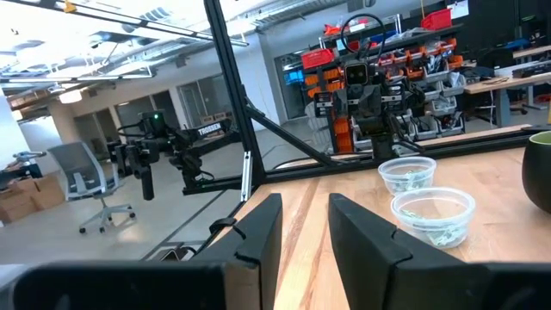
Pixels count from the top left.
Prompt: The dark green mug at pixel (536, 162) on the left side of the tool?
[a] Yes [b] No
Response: b

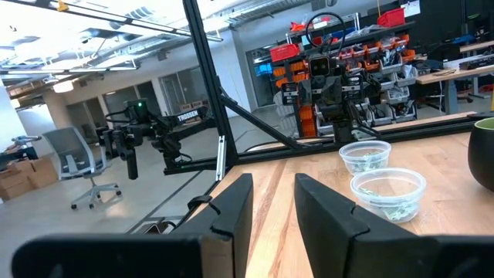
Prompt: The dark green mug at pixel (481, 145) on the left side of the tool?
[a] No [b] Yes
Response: a

